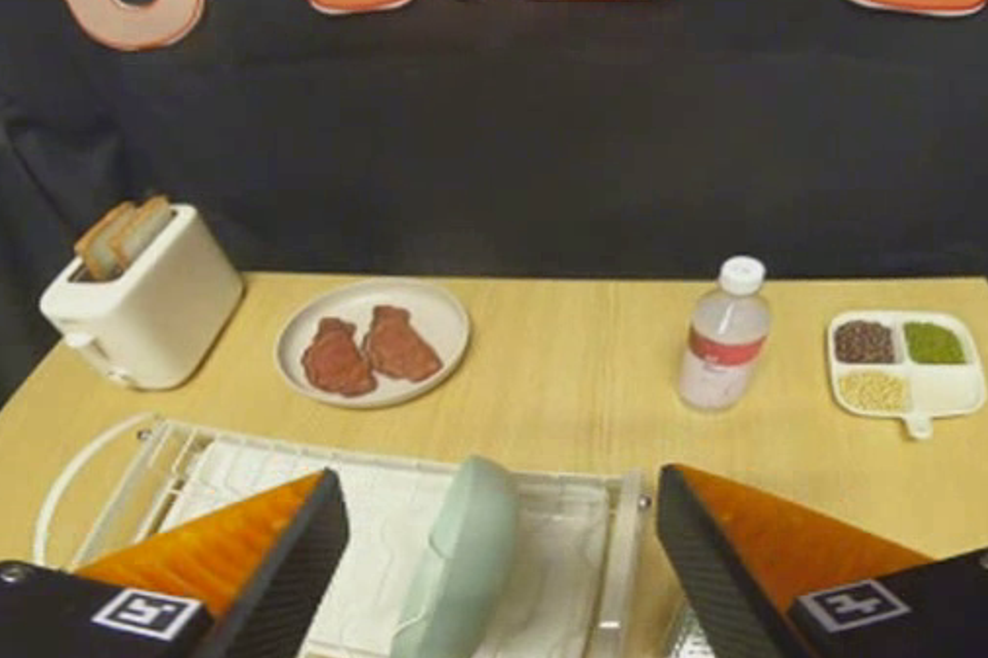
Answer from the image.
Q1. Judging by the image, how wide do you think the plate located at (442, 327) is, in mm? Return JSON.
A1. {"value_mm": 197}

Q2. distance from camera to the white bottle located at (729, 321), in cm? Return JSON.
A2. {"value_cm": 43.9}

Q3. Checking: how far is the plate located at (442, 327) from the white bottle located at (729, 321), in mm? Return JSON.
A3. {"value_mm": 296}

